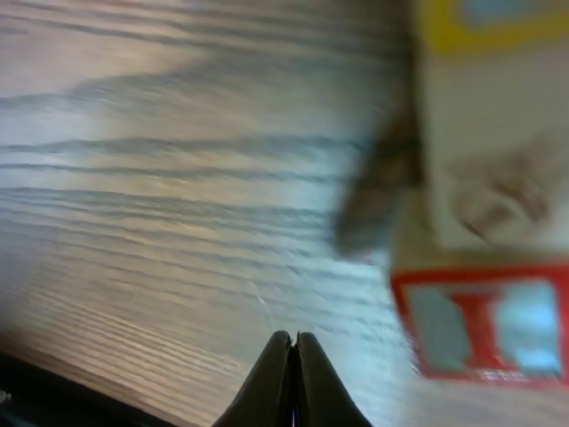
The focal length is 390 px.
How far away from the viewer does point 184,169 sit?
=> 4.4 inches
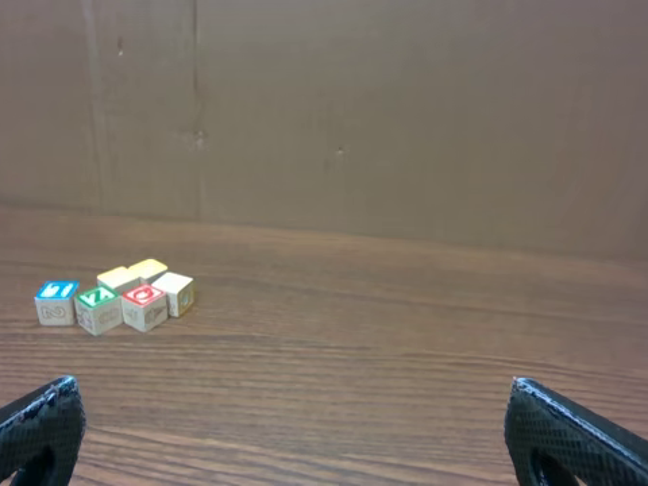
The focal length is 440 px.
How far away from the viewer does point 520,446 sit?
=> 3.6 inches
